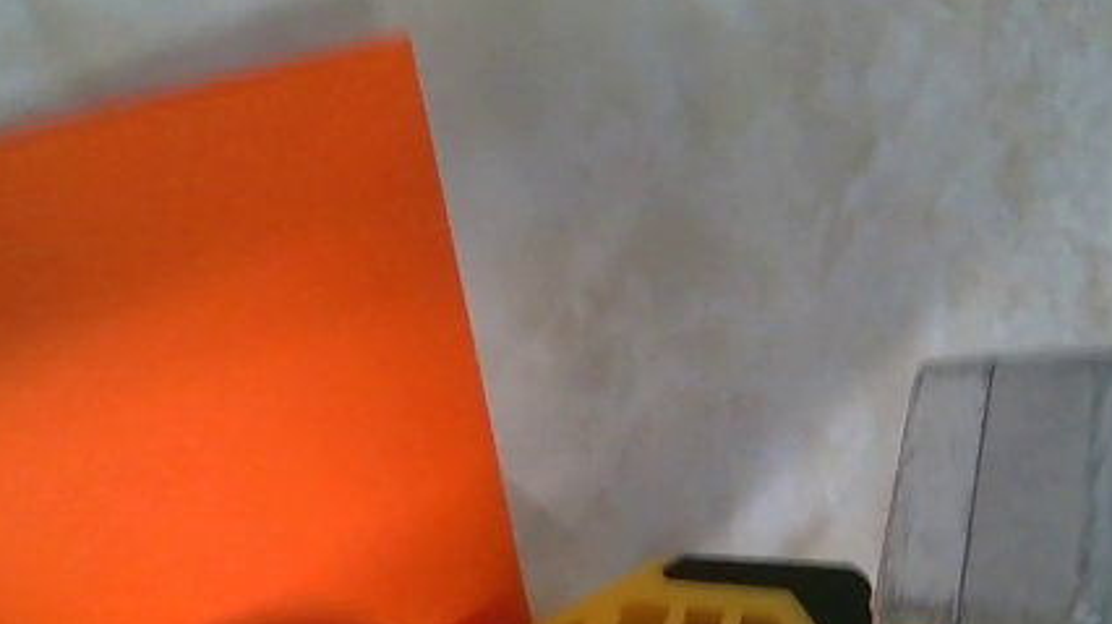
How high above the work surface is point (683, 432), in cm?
0.0 cm
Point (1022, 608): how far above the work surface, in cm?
10.9 cm
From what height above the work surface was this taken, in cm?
14.3 cm
